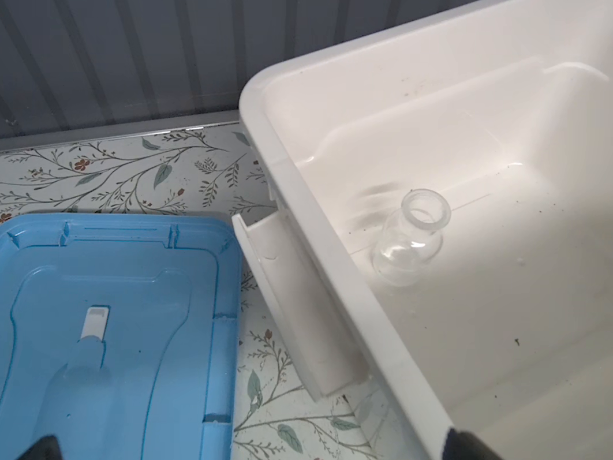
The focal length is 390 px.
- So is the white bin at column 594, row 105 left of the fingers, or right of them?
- right
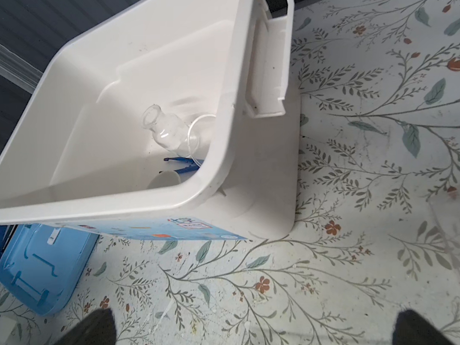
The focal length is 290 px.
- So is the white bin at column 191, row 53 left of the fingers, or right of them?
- left
